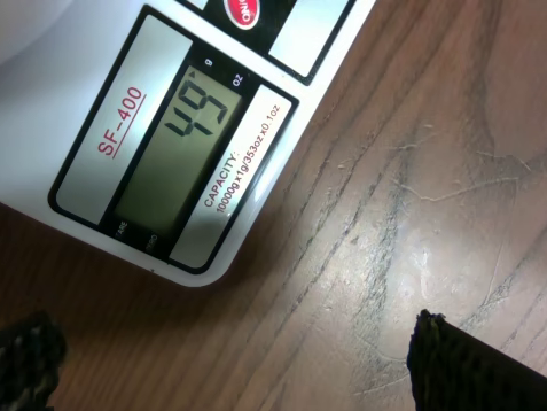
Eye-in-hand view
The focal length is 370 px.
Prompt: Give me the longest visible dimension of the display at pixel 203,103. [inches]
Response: 2 inches

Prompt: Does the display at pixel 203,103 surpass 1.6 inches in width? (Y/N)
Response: N

